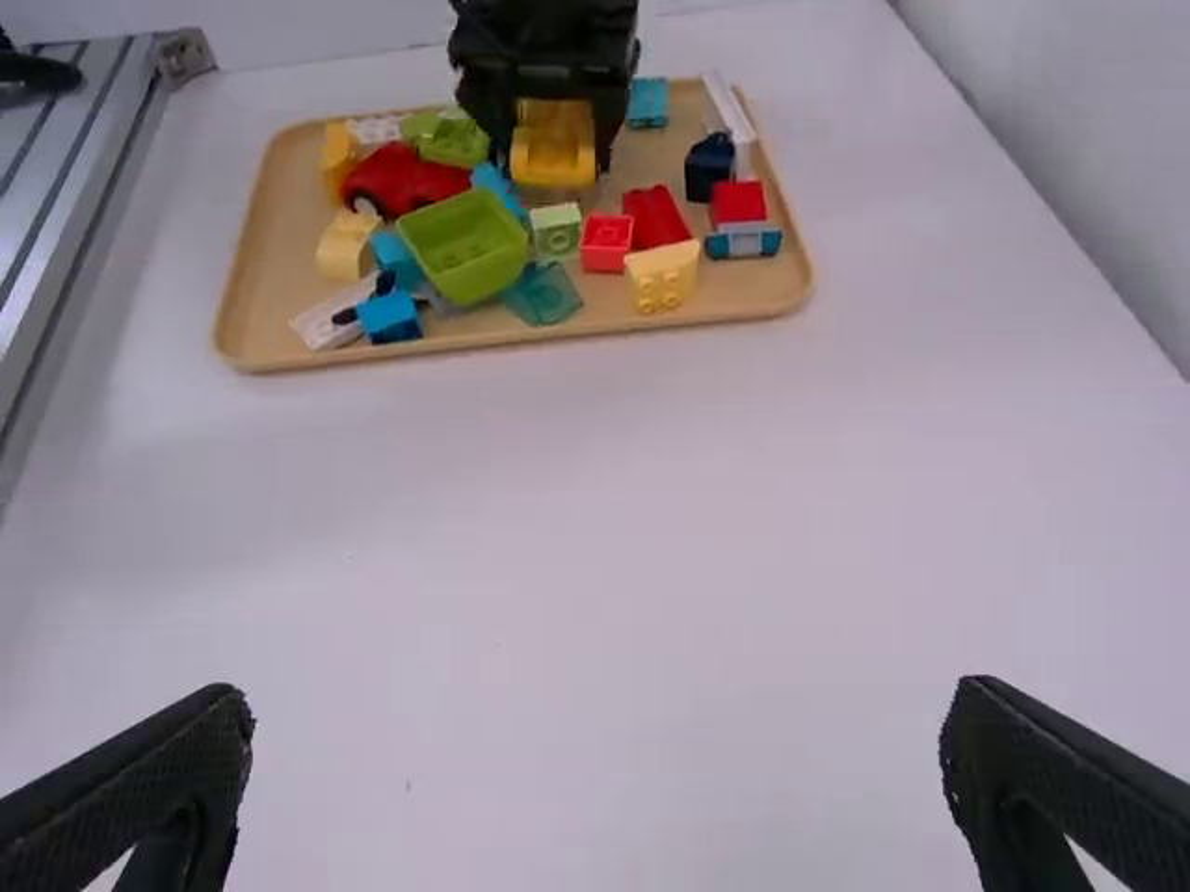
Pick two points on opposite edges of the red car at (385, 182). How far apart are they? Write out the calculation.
Real size ≈ 7.1 cm
Edge pixels: (342, 200), (436, 163)
Apparent size = √((436 - 342)² + (200 - 163)²) = 101 px
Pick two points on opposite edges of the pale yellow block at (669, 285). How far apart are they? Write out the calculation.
Real size ≈ 3.7 cm
Edge pixels: (661, 248), (675, 308)
Apparent size = √((675 - 661)² + (308 - 248)²) = 62 px
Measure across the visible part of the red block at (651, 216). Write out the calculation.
Real size ≈ 3.1 cm
Edge pixels: (634, 221), (679, 210)
Apparent size = √((679 - 634)² + (221 - 210)²) = 46 px
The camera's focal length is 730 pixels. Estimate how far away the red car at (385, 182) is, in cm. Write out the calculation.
Depth = focal length · real size / apparent size = 730 · 7.1 / 101 = 51.3 cm
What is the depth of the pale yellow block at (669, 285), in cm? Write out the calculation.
Depth = focal length · real size / apparent size = 730 · 3.7 / 62 = 43.6 cm
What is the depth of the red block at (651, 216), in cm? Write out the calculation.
Depth = focal length · real size / apparent size = 730 · 3.1 / 46 = 49.2 cm
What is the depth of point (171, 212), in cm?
54.7
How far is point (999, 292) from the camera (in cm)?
45.4
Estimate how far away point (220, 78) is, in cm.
66.0
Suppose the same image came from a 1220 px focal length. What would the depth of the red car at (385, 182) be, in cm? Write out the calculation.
Depth = focal length · real size / apparent size = 1220 · 7.1 / 101 = 85.8 cm
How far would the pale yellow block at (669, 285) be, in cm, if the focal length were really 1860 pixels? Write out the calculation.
Depth = focal length · real size / apparent size = 1860 · 3.7 / 62 = 111.0 cm
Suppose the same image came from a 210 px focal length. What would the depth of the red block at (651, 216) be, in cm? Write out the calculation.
Depth = focal length · real size / apparent size = 210 · 3.1 / 46 = 14.2 cm
